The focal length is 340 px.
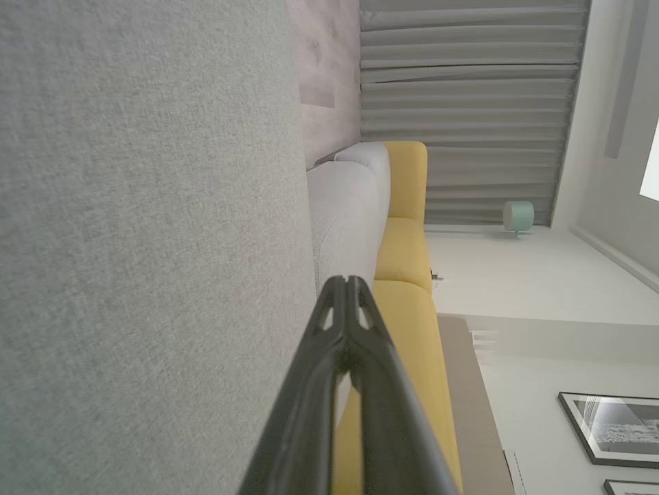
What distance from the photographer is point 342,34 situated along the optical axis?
2.361 m

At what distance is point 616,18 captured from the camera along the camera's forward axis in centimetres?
265.8

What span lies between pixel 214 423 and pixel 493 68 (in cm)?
372.5

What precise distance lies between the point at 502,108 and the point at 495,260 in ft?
5.055

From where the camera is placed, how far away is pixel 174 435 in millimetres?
162

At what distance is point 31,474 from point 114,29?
0.160m

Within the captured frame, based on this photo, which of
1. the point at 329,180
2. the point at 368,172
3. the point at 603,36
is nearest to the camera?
the point at 329,180

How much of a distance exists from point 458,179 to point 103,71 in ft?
12.116

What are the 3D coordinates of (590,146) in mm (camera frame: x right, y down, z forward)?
(2459, -963, 3031)

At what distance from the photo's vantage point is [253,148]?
0.244 m

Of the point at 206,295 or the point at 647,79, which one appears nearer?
the point at 206,295

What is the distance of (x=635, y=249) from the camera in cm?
247.4

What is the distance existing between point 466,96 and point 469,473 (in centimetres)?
319.2

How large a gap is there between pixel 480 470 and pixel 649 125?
9.492ft

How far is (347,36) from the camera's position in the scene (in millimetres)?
2565

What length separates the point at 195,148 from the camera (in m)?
0.179

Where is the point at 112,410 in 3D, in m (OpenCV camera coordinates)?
(-0.086, 0.065, 0.130)

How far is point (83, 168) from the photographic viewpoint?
119mm

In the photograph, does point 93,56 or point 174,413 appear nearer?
point 93,56

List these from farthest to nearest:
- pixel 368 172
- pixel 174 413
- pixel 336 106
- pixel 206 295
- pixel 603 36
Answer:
pixel 603 36 > pixel 336 106 > pixel 368 172 > pixel 206 295 > pixel 174 413

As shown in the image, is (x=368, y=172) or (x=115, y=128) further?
(x=368, y=172)

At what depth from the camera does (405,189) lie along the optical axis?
109.24 inches

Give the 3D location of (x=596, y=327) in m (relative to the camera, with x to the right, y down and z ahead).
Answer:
(1.538, 0.459, 1.804)
